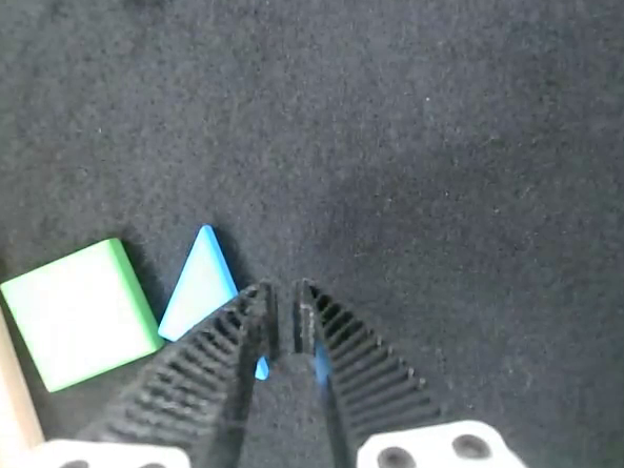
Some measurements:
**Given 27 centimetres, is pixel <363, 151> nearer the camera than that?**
yep

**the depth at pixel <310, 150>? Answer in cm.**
approx. 14.2 centimetres

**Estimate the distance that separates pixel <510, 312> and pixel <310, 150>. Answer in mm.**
approx. 77 millimetres

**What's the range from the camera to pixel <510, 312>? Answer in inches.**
approx. 5.6 inches

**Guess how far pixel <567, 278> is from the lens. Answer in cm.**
approx. 14.1 centimetres

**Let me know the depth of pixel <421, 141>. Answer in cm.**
approx. 14.0 centimetres

